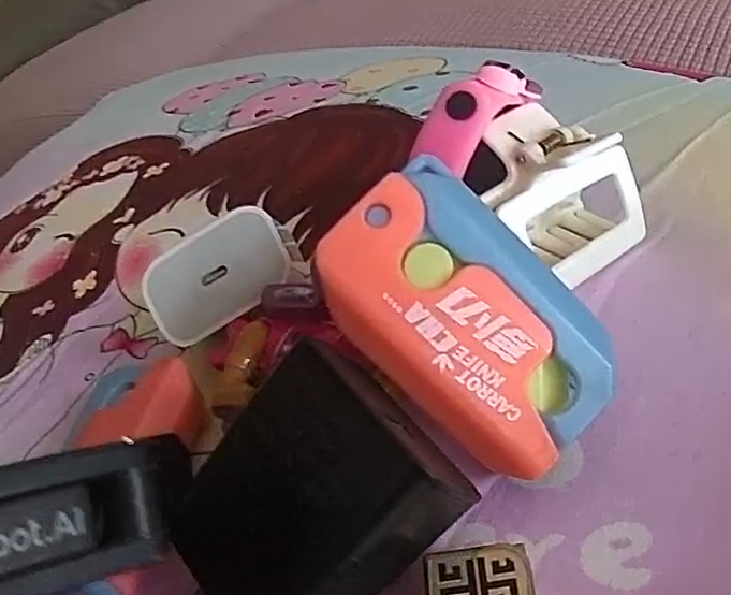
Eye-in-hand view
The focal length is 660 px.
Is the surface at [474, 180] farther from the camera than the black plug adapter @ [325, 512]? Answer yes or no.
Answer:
yes
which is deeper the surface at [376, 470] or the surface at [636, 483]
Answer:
the surface at [636, 483]
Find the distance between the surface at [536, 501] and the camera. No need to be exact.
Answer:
136 mm
